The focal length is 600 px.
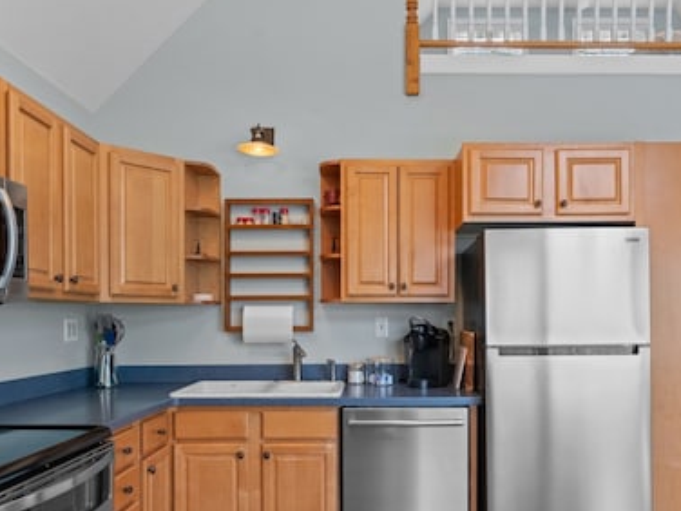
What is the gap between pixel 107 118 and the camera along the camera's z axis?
3.72 metres

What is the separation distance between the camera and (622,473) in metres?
2.62

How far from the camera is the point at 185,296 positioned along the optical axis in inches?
130

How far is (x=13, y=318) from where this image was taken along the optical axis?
9.36 ft

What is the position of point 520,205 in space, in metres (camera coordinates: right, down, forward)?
(0.90, -0.24, 2.98)

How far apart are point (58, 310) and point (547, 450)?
257 centimetres

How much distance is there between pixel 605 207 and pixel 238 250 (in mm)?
2021

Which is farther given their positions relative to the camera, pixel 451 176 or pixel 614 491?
pixel 451 176

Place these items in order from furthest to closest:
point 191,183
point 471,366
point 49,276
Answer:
point 191,183, point 471,366, point 49,276

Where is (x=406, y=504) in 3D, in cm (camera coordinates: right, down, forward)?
(32, 119, 275)

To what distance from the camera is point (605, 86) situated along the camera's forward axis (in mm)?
3567

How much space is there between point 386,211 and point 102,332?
1734 mm

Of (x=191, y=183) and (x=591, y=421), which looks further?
(x=191, y=183)

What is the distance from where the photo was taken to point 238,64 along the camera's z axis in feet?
12.2

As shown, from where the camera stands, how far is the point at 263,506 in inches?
111

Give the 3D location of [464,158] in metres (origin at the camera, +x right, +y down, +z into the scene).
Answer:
(0.63, -0.48, 3.02)

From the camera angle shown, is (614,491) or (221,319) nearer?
(614,491)

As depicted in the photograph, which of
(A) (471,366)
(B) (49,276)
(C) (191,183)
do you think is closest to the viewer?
(B) (49,276)

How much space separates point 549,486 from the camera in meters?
2.63

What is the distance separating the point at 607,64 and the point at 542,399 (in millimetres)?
2091

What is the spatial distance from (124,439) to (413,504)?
134 centimetres

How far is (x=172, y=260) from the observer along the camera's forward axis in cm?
324

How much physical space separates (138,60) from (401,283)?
6.65ft
